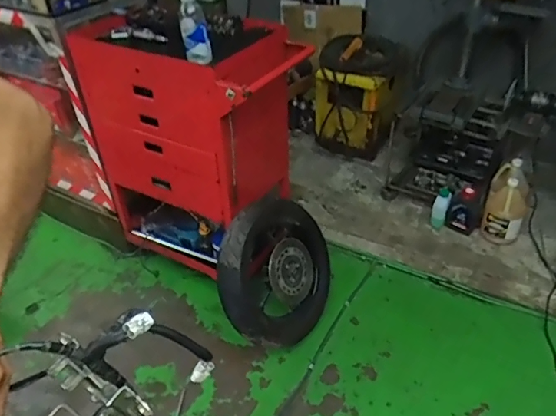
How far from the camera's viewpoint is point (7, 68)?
1753 mm

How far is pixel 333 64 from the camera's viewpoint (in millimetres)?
2135

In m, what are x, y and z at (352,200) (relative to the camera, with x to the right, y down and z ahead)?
(0.334, -0.033, 2.139)

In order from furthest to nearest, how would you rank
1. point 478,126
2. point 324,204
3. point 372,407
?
point 324,204 → point 478,126 → point 372,407

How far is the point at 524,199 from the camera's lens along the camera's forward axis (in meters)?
1.853

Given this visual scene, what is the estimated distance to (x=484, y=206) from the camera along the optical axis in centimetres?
193.3

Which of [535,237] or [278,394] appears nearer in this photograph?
[278,394]

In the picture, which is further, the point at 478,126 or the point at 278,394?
the point at 478,126

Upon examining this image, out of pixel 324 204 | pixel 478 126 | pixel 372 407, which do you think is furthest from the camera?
pixel 324 204

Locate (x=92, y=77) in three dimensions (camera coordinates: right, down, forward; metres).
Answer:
(-0.595, -0.420, 1.526)

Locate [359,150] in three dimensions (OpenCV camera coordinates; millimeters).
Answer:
(386, -270, 2243)

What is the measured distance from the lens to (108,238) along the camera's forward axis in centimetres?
203.2

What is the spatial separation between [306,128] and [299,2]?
0.578 metres

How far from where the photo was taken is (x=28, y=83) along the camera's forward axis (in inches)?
70.91

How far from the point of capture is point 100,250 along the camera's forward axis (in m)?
2.036

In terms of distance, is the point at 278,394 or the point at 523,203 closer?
the point at 278,394

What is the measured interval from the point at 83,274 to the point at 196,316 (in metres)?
0.565

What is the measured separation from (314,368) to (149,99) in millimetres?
1039

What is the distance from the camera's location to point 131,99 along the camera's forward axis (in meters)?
1.477

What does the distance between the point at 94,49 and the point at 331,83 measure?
954 mm

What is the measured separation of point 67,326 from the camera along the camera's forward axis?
1734mm

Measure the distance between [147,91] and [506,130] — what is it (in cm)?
131.4

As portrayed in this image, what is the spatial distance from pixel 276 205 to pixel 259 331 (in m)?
0.425
